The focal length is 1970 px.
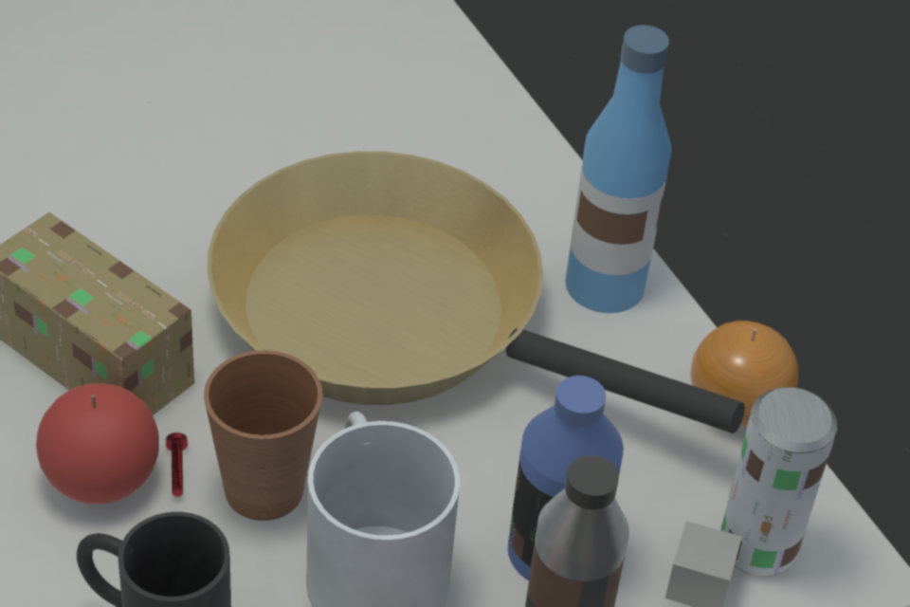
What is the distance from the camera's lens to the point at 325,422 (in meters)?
1.359

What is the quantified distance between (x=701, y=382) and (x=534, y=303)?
5.18 inches

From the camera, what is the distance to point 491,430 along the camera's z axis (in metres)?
1.364

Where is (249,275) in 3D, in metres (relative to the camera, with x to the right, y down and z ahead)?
(-0.151, -0.021, 1.445)

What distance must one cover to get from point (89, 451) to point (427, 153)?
43.3 centimetres

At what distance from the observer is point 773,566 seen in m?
1.279

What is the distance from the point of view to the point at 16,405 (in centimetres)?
135.2

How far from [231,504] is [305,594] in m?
0.084

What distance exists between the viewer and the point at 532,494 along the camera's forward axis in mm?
1220

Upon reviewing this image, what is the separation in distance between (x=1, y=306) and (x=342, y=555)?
34.0 centimetres

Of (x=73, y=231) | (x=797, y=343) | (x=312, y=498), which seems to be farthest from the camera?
(x=797, y=343)

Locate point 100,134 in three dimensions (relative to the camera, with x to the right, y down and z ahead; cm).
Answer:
(-27.9, -13.3, 155.1)

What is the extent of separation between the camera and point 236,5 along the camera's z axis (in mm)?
1677

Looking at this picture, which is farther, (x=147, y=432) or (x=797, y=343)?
(x=797, y=343)

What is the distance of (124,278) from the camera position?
52.65 inches

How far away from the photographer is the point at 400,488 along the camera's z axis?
1264 mm

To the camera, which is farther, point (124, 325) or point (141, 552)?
point (124, 325)
